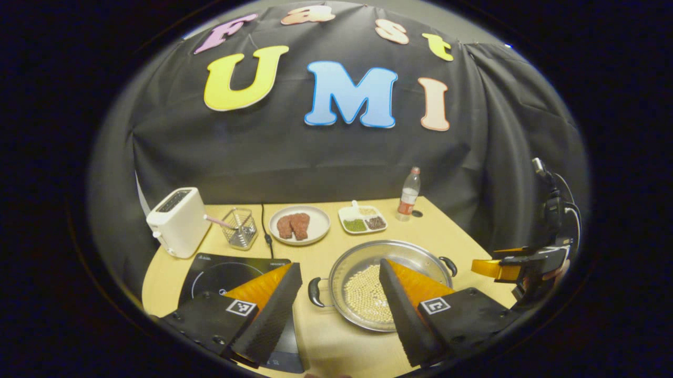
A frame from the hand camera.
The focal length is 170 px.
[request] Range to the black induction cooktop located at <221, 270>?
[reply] 0.326m
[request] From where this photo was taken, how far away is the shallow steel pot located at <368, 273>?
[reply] 0.398m
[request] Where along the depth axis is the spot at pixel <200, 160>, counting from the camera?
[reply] 0.555m
